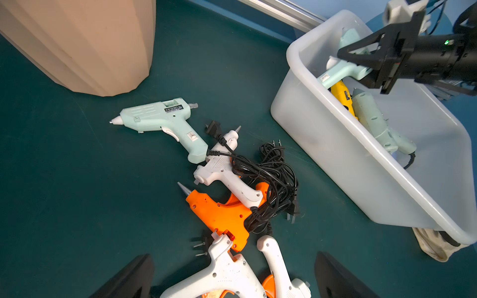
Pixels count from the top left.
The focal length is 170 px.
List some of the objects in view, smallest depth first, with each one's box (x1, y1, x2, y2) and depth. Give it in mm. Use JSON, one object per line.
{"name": "beige container", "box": [0, 0, 156, 96], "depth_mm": 173}
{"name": "white glue gun", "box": [160, 232, 311, 298], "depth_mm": 195}
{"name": "orange glue gun", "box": [178, 182, 269, 252], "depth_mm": 227}
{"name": "white glue gun", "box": [194, 127, 263, 209], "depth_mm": 242}
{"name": "white plastic bin", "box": [271, 10, 477, 244], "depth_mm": 258}
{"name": "yellow tool", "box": [330, 80, 358, 119], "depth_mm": 360}

